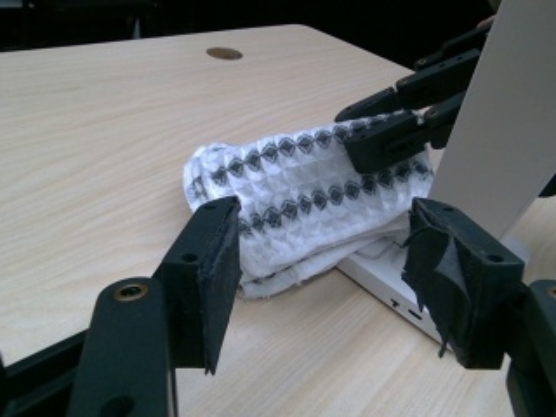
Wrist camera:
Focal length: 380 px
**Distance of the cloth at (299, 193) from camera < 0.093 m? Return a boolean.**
False

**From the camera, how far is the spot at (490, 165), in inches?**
6 in

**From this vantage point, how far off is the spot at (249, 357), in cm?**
19 cm

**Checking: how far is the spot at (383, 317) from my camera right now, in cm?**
22 cm

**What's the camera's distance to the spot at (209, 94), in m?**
0.41 m

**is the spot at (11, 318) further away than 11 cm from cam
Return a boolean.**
True

